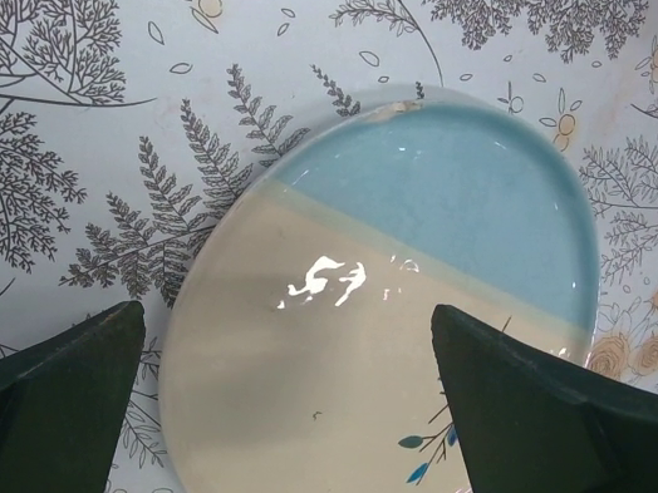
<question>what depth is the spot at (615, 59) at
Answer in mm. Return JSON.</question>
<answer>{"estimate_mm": 230}</answer>
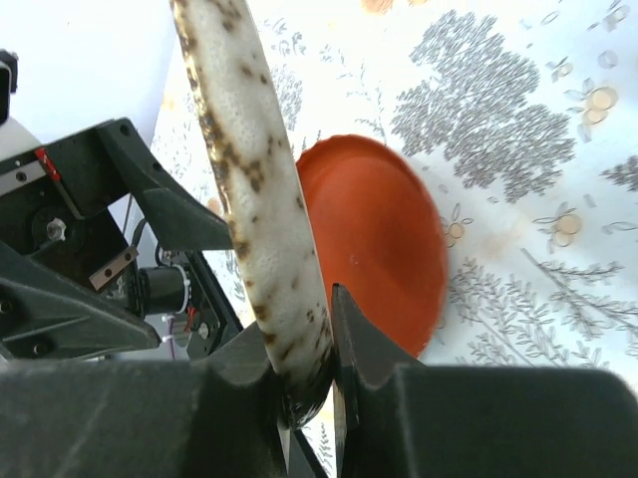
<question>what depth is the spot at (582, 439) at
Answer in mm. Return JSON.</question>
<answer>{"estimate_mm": 31}</answer>
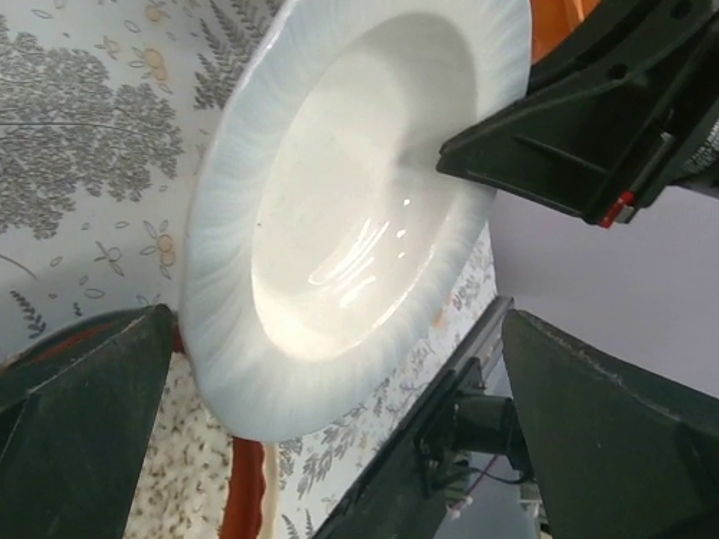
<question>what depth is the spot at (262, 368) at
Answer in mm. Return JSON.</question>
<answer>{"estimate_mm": 172}</answer>
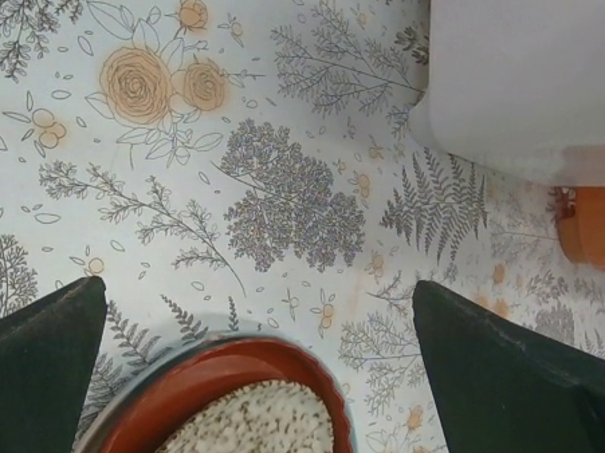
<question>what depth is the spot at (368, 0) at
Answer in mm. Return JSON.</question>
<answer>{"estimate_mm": 386}</answer>
